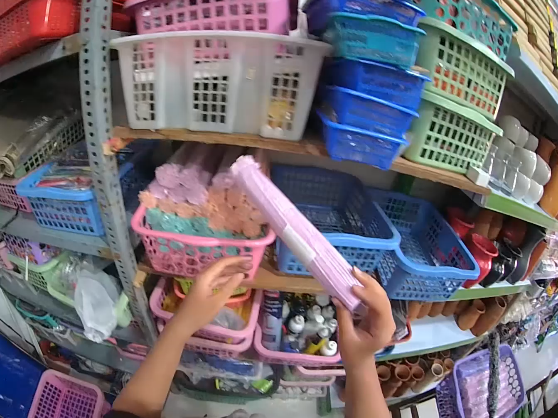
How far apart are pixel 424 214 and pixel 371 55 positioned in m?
0.77

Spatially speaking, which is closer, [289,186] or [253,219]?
[253,219]

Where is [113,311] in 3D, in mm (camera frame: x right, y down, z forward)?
(-419, 270, 515)

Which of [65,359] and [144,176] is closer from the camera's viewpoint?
[144,176]

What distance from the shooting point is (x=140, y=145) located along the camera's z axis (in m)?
0.63

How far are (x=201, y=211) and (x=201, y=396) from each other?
1.02 metres

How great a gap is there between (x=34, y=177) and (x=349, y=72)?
0.79 meters

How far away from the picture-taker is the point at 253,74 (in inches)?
13.49

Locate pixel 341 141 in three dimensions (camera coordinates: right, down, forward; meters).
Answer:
(0.094, -0.097, 0.357)

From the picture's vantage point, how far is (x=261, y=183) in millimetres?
390

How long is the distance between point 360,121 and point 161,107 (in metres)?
0.31

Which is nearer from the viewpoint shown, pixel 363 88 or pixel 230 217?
pixel 363 88

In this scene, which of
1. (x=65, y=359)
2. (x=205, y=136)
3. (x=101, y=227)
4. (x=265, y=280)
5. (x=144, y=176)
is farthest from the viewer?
(x=65, y=359)

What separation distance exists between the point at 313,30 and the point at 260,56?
0.729 feet

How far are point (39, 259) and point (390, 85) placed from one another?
972 mm

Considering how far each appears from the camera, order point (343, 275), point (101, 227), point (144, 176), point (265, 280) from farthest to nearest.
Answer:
point (144, 176), point (265, 280), point (101, 227), point (343, 275)

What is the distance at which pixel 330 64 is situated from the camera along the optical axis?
35.7 cm

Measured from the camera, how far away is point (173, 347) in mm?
316

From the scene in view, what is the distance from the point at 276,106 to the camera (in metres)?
0.37

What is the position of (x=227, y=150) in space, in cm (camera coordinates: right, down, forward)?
(-13.9, -16.1, 67.9)

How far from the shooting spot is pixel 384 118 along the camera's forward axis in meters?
0.33

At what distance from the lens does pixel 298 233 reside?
33.0 cm

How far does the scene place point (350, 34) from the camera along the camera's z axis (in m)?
0.25
